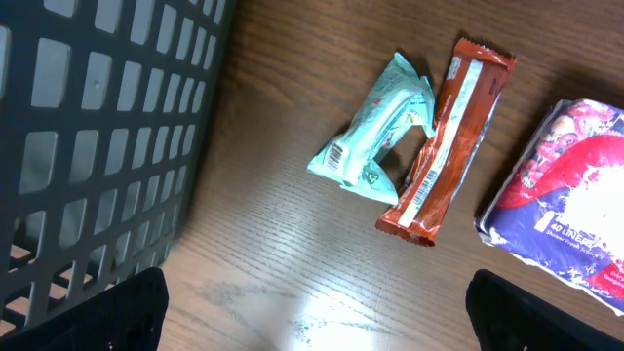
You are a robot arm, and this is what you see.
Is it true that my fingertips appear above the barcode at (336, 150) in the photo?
no
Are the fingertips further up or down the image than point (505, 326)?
up
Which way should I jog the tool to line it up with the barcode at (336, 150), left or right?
right
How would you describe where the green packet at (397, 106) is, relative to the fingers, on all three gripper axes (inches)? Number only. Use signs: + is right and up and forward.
(2.5, 0.5, 6.6)
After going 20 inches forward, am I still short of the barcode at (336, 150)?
no
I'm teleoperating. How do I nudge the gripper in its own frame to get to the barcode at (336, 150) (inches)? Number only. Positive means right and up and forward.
(0.7, -0.9, 6.7)
